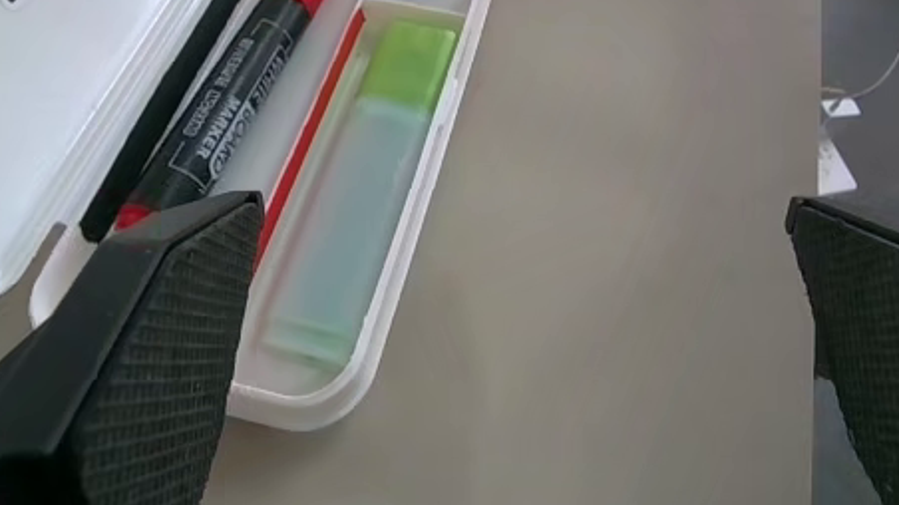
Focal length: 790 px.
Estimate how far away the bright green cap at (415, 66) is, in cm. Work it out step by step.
Physical span ≈ 2.5 cm
Endpoints: (374, 52), (444, 76)
Span in pixels = sqrt((444 - 374)^2 + (76 - 52)^2) = 74 px
Depth = focal length * physical span / span in pixels = 790 * 2.5 / 74 = 26.7 cm
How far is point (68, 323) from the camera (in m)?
0.065
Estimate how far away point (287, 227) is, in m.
0.224
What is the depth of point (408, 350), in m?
0.206
